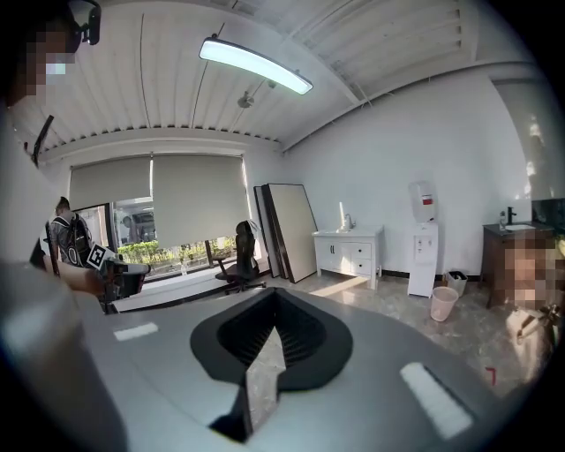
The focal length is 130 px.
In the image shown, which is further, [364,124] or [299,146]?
[299,146]

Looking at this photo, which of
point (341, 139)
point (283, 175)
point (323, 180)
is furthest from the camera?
point (283, 175)

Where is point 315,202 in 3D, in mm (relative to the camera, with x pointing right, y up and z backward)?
(738, 431, -2734)

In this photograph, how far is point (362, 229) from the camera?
1982 mm

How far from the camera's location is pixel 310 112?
198.8 cm

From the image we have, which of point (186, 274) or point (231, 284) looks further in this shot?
point (231, 284)

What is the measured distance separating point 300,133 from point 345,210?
1848 millimetres

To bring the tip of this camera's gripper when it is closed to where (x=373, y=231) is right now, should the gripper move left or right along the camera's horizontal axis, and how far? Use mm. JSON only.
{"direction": "right", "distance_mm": 1247}

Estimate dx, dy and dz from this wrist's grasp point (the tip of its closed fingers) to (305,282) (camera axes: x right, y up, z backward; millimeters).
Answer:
(430, -966, -2064)

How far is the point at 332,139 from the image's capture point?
2.16m

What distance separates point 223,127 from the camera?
2.08 meters

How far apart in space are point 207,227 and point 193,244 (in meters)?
0.42

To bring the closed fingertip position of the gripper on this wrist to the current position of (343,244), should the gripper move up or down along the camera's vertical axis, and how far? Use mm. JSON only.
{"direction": "down", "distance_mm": 273}

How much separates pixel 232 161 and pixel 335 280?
3042mm

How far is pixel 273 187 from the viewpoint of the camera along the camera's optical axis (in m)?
2.44

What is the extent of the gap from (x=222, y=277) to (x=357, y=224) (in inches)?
90.83

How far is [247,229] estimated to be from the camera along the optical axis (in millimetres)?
1824

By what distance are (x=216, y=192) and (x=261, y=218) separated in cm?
101.0

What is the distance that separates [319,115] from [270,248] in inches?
107.36

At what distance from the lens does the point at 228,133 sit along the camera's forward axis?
7.345 ft

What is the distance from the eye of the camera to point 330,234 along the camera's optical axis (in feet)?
6.54

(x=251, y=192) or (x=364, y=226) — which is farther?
(x=251, y=192)

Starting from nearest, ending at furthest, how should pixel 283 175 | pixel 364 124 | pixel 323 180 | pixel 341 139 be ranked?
1. pixel 364 124
2. pixel 341 139
3. pixel 323 180
4. pixel 283 175

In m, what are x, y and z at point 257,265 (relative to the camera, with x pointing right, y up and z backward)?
(-0.354, -0.647, -1.975)

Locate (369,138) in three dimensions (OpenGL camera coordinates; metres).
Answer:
(1.395, 1.333, -1.654)

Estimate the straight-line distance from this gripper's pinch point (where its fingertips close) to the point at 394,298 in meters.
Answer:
1.99

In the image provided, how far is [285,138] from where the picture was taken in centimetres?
281.4
